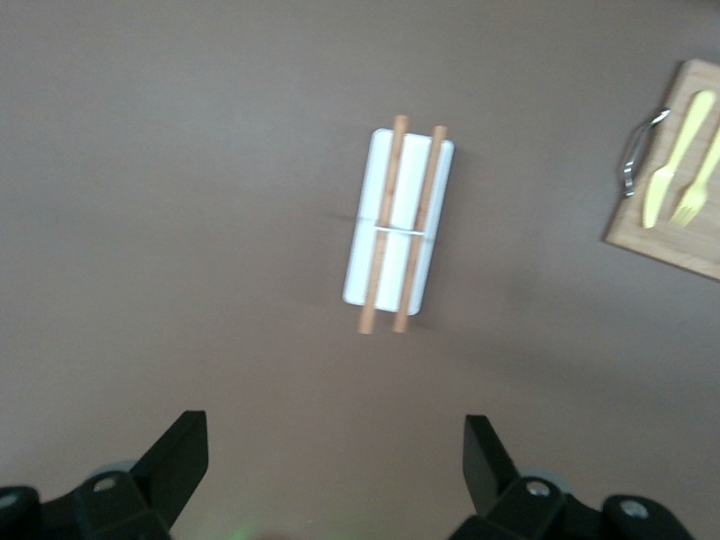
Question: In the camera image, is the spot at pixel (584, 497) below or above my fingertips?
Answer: below

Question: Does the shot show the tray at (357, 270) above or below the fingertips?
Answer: above

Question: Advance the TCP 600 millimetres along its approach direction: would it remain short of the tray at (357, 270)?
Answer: no

